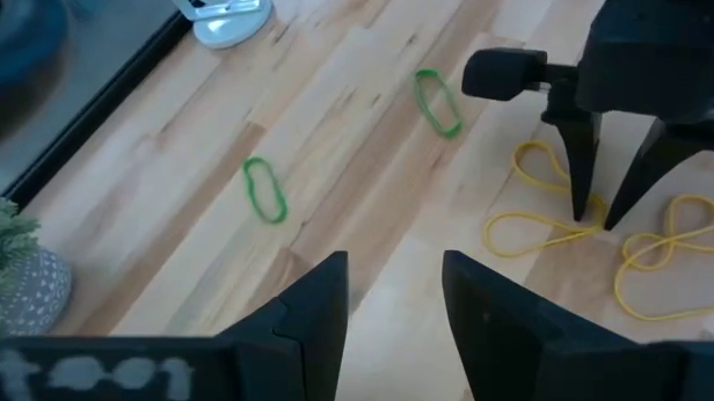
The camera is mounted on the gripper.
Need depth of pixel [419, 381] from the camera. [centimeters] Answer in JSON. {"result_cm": 23.4}
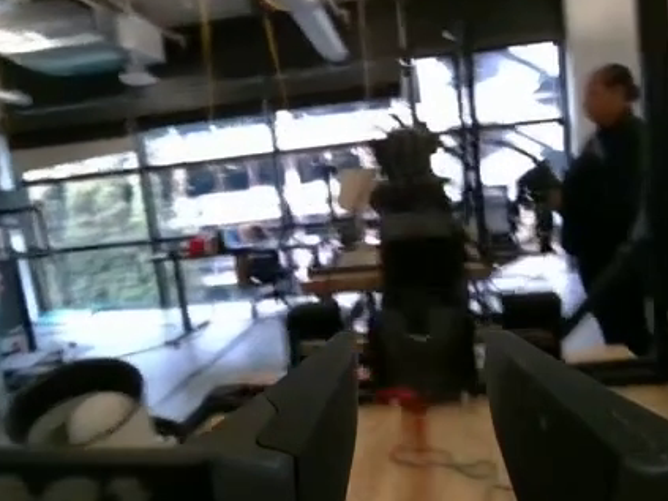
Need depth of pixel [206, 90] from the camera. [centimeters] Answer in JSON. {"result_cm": 460.8}
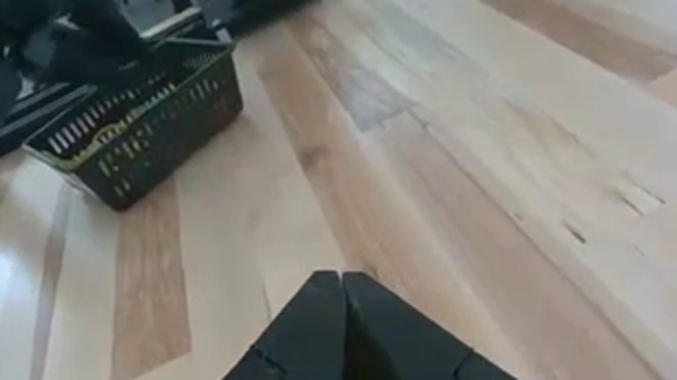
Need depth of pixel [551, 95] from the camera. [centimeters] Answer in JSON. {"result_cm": 36.8}
